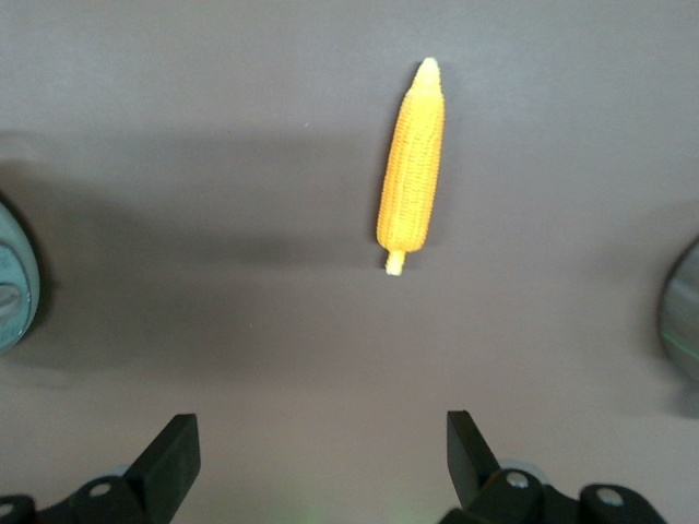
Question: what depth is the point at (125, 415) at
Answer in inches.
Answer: 22.0

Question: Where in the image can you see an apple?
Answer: no apple in view

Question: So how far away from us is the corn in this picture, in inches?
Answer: 15.2

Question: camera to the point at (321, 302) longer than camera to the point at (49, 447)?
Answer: no

